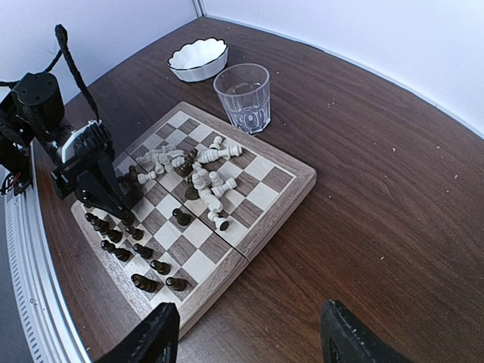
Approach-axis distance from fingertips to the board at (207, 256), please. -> 166 mm
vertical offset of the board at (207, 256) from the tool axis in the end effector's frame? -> 111 mm down
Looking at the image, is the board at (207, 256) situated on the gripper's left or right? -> left
